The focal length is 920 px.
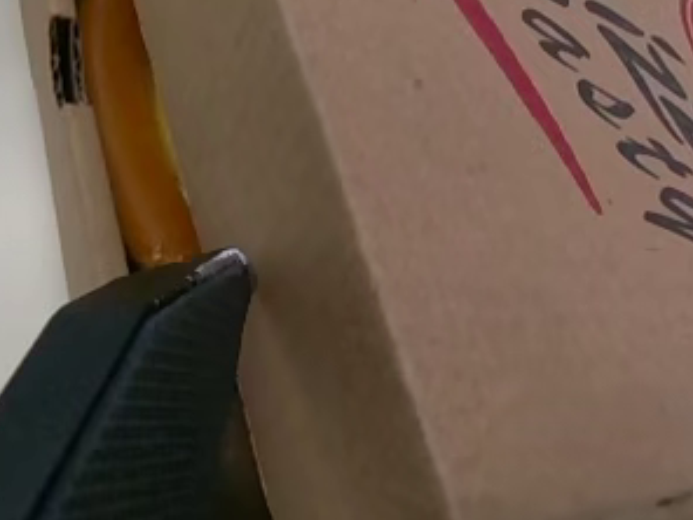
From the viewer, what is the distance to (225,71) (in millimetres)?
108

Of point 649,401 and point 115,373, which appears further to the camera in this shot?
point 649,401

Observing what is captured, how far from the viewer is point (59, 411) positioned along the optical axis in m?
0.07

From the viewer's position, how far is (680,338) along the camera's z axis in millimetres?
107

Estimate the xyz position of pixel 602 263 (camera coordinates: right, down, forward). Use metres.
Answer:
(0.030, 0.000, 0.106)

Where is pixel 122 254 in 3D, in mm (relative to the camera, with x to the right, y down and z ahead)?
(-28, -1, 122)

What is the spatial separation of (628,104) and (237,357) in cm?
7.3

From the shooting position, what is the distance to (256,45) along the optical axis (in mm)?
103

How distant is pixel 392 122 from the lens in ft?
0.33

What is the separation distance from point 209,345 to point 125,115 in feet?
0.20

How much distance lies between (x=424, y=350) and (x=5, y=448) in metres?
0.04

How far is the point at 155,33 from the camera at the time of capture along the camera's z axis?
0.400ft

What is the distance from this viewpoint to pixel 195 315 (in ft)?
0.28

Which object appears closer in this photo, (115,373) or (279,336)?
(115,373)

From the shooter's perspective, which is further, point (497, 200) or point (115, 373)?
point (497, 200)

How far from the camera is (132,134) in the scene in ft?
0.45

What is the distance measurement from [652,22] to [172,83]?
0.288 ft

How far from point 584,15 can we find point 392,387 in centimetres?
8.3

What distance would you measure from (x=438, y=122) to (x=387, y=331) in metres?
0.03

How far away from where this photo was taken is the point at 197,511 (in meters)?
0.09

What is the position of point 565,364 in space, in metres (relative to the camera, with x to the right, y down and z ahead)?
(0.023, 0.011, 0.094)
